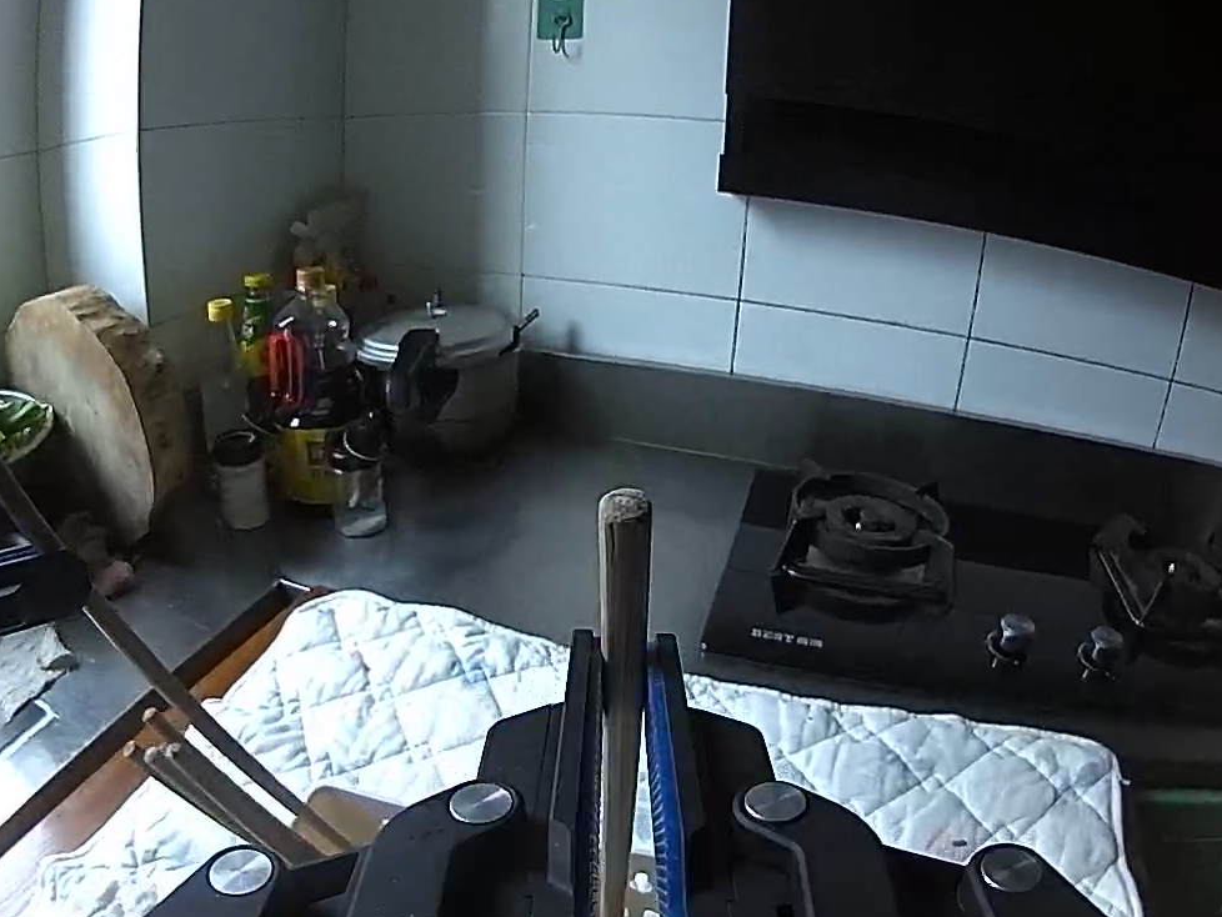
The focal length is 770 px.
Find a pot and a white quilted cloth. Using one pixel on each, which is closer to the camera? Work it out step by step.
Pot: pixel (444, 360), depth ≈ 94.0 cm
White quilted cloth: pixel (381, 697), depth ≈ 58.4 cm
Depths: 58.4 < 94.0
Closer to the camera: white quilted cloth
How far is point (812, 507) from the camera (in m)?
0.865
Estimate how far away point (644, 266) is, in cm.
106.3
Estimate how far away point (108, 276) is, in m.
0.815
